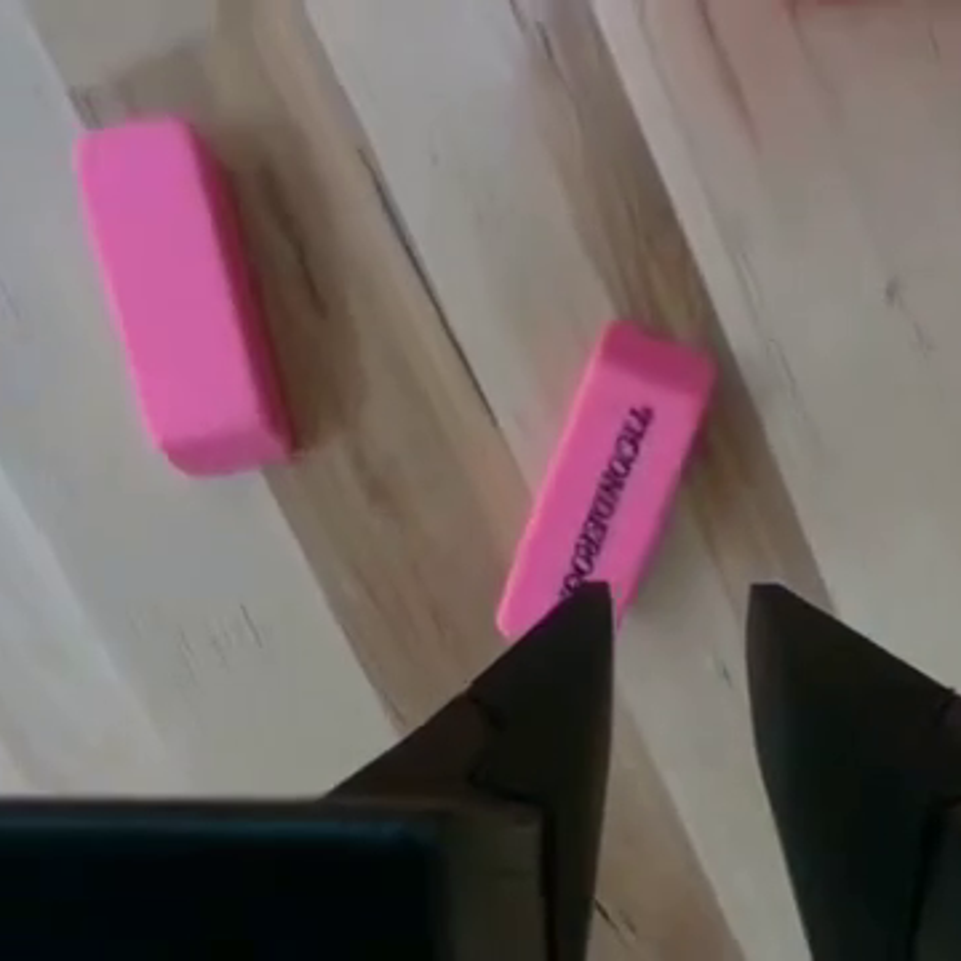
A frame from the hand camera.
The longest side of the pink eraser block at x=158, y=212 is approximately 58 millimeters.
The distance between the lens and the pink eraser block at x=158, y=212 is 140 millimeters.
Width-wise, the pink eraser block at x=158, y=212 comes in at 23 millimeters.
